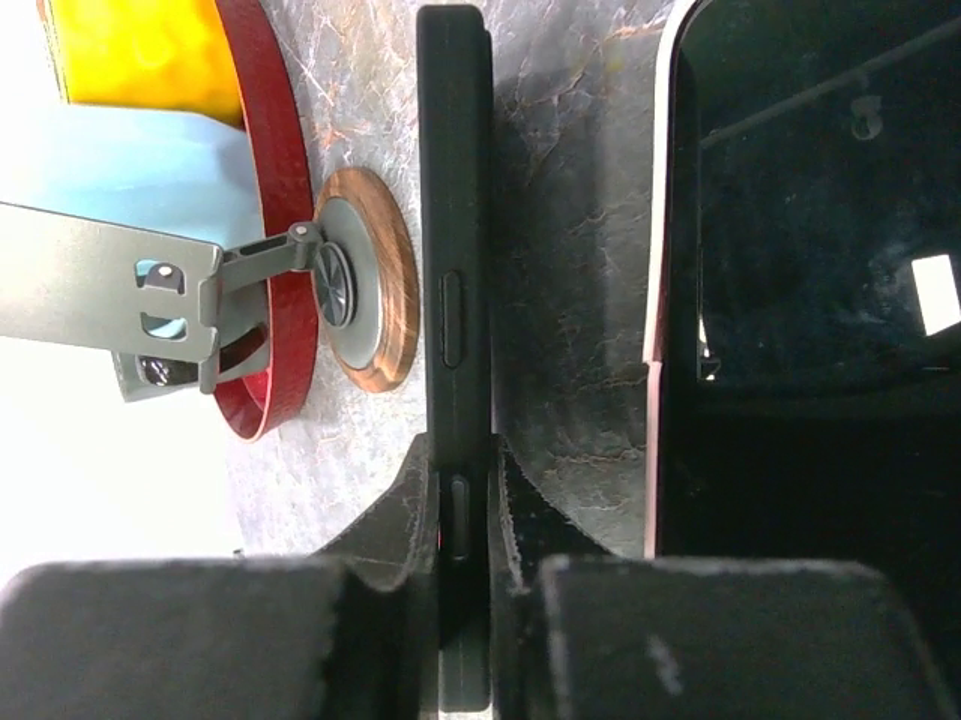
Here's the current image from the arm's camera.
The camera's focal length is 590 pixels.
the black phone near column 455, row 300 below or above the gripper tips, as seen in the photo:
above
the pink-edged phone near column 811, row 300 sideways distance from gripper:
right: 53 mm
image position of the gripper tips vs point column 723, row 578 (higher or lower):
higher
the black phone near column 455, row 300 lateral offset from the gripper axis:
left: 2 mm
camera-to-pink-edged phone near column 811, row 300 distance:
89 mm
